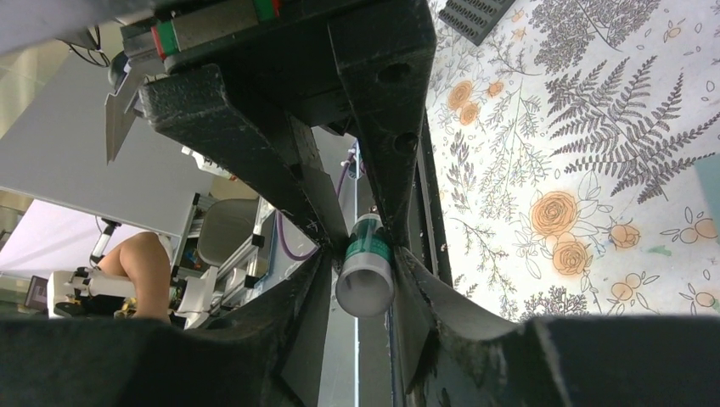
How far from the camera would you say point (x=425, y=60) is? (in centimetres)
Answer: Approx. 8.1 centimetres
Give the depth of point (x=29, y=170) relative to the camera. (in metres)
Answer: Approx. 1.879 metres
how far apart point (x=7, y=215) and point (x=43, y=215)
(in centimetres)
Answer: Approx. 17.6 centimetres
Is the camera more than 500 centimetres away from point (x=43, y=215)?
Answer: No
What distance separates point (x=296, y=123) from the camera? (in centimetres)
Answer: Approx. 14.7 centimetres
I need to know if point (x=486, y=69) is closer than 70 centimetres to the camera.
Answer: Yes
